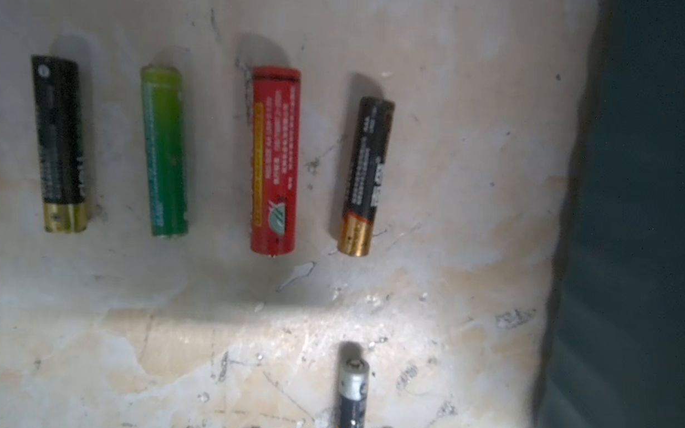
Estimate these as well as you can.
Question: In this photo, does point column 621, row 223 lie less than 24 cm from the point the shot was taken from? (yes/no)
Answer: Yes

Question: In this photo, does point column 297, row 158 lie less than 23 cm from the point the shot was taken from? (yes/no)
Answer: Yes

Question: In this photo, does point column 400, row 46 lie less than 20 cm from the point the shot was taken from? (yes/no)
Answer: Yes

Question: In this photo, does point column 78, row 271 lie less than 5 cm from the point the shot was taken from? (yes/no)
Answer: No

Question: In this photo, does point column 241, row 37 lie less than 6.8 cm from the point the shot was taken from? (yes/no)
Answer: No

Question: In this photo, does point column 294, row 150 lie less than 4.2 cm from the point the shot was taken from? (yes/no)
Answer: No

